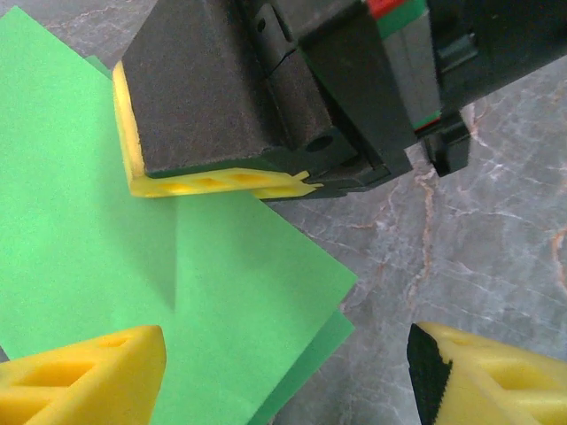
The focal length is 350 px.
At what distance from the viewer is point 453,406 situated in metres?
0.068

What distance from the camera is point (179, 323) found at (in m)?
0.113

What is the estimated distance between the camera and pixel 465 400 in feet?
0.208

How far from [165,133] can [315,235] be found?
87mm

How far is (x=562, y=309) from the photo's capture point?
14.6cm

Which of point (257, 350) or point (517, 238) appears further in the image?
point (517, 238)

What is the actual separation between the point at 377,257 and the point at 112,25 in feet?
0.655

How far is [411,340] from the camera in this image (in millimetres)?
90

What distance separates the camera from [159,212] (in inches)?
4.86

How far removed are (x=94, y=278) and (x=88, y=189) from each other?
0.034 m

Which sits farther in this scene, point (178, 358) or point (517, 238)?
point (517, 238)

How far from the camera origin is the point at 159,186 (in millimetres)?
92

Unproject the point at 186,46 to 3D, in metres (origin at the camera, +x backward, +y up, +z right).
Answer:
(-0.080, 0.039, -0.021)

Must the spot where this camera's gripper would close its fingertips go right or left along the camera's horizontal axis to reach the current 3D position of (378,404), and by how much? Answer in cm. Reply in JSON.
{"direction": "right", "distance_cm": 3.4}

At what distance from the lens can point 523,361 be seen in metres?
0.069

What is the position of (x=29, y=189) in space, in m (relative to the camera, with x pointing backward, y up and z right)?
(-0.134, 0.009, -0.097)

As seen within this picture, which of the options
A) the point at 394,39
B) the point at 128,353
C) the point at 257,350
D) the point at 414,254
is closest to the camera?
the point at 394,39

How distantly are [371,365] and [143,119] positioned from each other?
11.4cm

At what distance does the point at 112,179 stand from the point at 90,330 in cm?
5.4

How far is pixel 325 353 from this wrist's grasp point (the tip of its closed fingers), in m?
0.041

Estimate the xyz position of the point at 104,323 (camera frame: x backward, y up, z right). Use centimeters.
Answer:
(-11.8, -3.8, -6.0)

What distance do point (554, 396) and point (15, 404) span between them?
9.2cm

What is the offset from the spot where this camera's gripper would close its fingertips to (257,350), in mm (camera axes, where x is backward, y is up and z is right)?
(-14, -8, -8)

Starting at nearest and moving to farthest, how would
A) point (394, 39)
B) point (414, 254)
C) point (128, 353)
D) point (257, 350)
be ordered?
point (394, 39)
point (128, 353)
point (257, 350)
point (414, 254)

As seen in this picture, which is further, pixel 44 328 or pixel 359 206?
pixel 359 206

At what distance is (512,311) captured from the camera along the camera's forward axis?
0.472 ft

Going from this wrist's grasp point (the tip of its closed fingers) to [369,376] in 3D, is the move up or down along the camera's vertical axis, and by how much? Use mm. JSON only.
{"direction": "down", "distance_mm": 25}
